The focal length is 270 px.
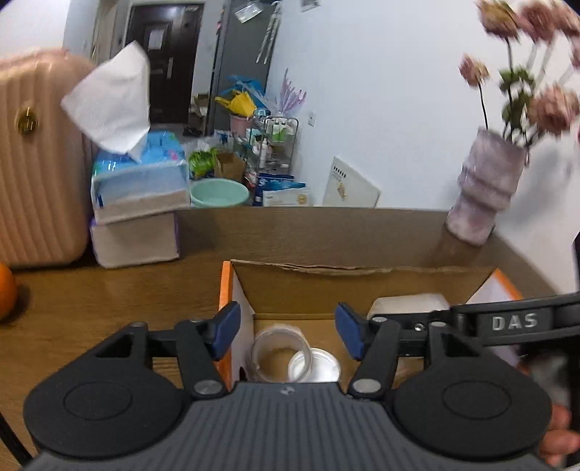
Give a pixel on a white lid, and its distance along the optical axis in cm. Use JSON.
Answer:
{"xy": [319, 366], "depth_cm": 20.0}

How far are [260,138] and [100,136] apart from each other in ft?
5.873

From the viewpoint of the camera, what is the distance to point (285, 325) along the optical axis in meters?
0.243

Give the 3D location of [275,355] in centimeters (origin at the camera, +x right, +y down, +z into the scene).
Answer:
(-1.1, 9.6, 21.6)

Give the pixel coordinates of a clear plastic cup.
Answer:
[281,357]

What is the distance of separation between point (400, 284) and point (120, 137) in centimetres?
30.4

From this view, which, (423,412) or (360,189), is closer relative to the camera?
(423,412)

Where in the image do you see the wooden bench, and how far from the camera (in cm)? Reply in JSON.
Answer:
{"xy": [109, 301], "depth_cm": 22.4}

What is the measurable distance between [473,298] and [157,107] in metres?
4.529

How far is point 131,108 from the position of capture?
0.696 feet

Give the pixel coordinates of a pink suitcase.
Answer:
(40,163)

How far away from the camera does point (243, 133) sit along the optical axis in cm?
219.1

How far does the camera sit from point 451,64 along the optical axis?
647mm

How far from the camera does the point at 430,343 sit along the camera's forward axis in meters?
0.079

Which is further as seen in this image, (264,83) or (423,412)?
(264,83)

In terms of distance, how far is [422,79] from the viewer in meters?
0.796

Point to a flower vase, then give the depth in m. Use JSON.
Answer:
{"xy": [486, 192], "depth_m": 0.421}

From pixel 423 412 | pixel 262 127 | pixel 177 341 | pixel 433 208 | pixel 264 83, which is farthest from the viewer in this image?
pixel 264 83

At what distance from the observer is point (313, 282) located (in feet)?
0.760

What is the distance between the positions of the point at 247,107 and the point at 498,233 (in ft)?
6.908

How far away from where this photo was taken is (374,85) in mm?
1050

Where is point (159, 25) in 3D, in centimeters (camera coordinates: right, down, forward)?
(-194.6, -324.6, 272.4)

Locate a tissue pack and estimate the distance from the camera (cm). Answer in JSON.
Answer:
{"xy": [140, 196], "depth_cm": 22.8}
